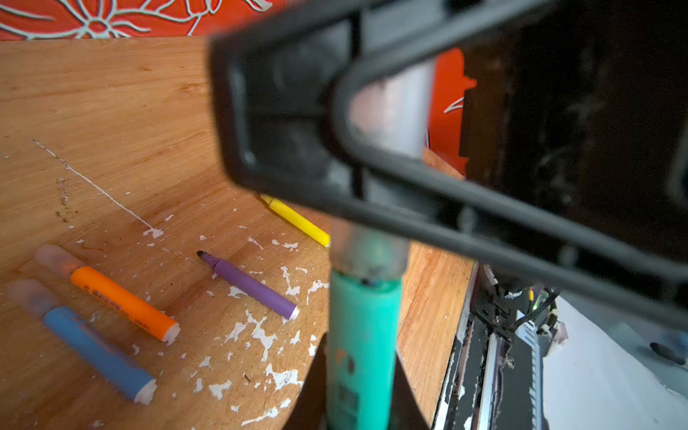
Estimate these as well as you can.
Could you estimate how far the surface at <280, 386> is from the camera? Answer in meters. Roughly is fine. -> I'd estimate 0.22 m.
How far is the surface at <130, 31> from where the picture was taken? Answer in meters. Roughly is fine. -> I'd estimate 0.45 m.
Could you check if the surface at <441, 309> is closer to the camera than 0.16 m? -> No.
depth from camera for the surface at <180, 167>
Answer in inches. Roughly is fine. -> 12 in.
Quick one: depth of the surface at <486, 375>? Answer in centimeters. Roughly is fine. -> About 31 cm.
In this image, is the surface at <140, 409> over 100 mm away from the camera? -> Yes.
